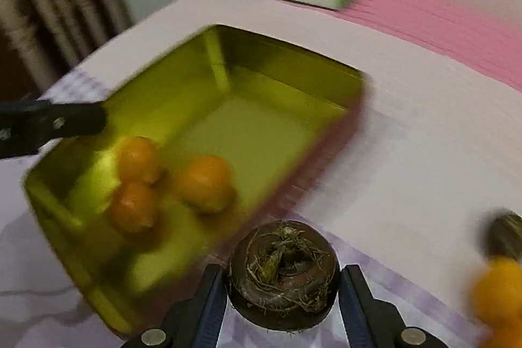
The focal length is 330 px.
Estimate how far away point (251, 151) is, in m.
0.259
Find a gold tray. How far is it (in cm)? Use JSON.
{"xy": [276, 108], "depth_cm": 28.3}
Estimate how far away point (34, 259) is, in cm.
22.3
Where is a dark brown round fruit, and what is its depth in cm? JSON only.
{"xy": [284, 274], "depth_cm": 11.0}
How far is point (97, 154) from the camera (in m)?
0.265
